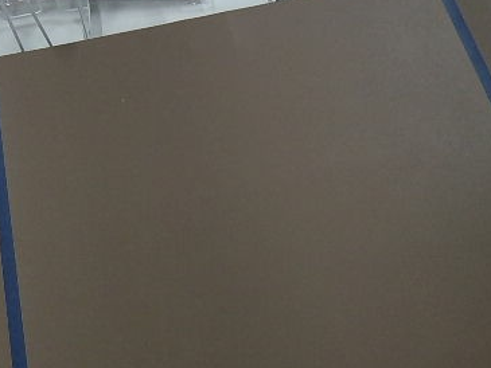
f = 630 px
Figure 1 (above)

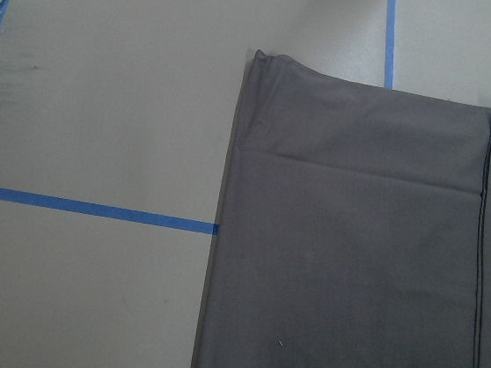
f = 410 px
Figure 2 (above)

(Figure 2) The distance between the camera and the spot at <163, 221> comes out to 0.37 m.
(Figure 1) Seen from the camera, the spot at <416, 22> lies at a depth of 0.55 m.
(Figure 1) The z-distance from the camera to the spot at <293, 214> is 0.48 m.
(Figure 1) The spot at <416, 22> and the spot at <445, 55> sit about 0.04 m from each other.
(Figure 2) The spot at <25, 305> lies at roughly 0.33 m from the camera.
